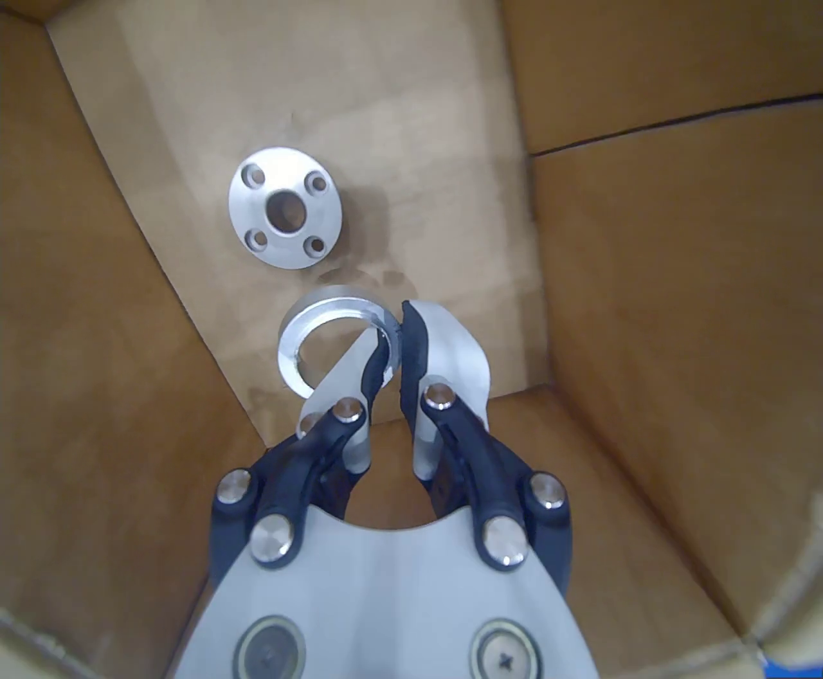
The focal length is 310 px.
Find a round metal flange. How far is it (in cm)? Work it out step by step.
Pixel: (284, 199)
Edges: (285, 147), (285, 268)
Size in the image = 268 - 147 = 121 px
True size ≈ 5.5 cm
Depth = focal length · true size / size in the image = 310 · 5.5 / 121 = 14.1 cm
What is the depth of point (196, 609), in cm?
14.0
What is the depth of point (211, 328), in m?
0.194
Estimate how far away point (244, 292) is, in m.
0.184
